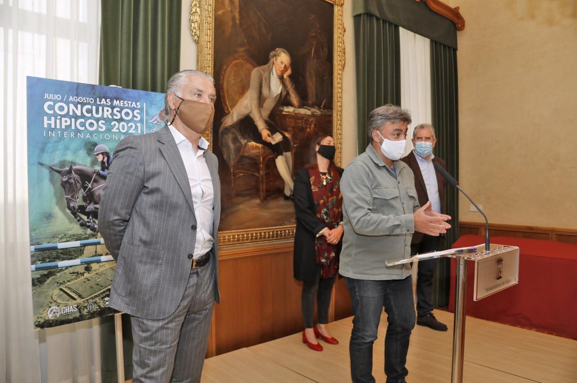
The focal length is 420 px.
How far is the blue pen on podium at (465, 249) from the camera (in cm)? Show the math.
Edge pixels: (456, 250), (477, 249)
Actual size across the view: about 7.7 cm
Size in pixels = sqrt((477 - 456)^2 + (250 - 249)^2) = 21 px
Distance = focal length * actual size / size in pixels = 420 * 7.7 / 21 = 154.0 cm
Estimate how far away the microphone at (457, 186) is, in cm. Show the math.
Edge pixels: (434, 161), (489, 250)
Actual size across the view: about 41.5 cm
Size in pixels = sqrt((489 - 434)^2 + (250 - 161)^2) = 105 px
Distance = focal length * actual size / size in pixels = 420 * 41.5 / 105 = 166.0 cm
